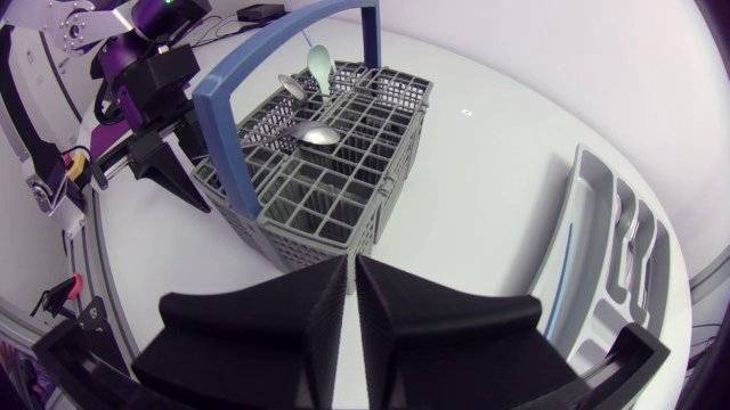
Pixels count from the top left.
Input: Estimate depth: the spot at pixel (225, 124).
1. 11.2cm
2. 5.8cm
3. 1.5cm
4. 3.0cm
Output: 1. 11.2cm
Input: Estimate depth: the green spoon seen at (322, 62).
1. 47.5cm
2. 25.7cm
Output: 2. 25.7cm
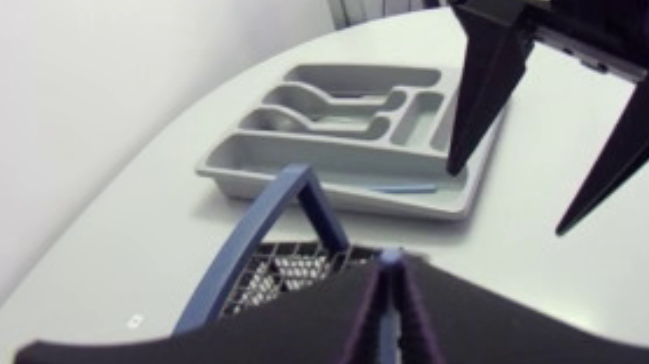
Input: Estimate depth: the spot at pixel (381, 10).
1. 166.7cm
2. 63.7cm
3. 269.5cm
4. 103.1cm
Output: 1. 166.7cm
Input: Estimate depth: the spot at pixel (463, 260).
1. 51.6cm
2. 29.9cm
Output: 1. 51.6cm
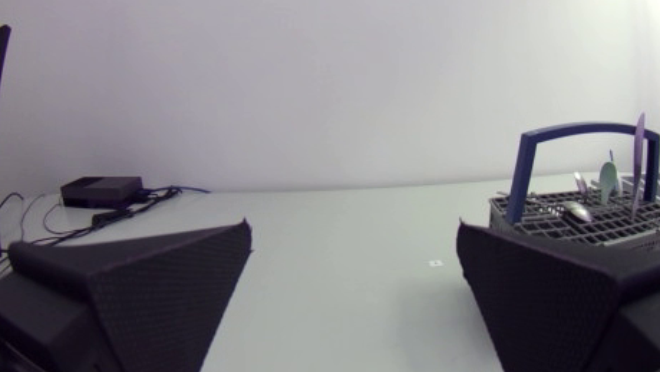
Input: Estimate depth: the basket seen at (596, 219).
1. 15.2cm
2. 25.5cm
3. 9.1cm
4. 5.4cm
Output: 2. 25.5cm
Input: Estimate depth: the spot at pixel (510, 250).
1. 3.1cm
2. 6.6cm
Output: 2. 6.6cm
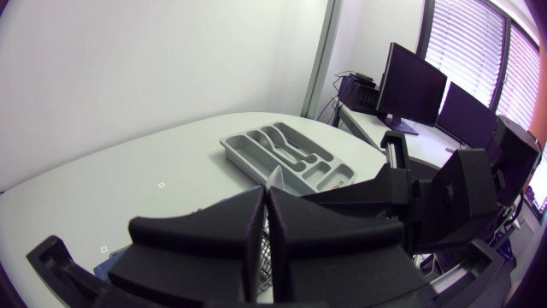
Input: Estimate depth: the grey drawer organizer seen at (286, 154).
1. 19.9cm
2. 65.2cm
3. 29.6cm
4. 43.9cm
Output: 2. 65.2cm
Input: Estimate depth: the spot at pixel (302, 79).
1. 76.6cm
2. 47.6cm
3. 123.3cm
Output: 3. 123.3cm
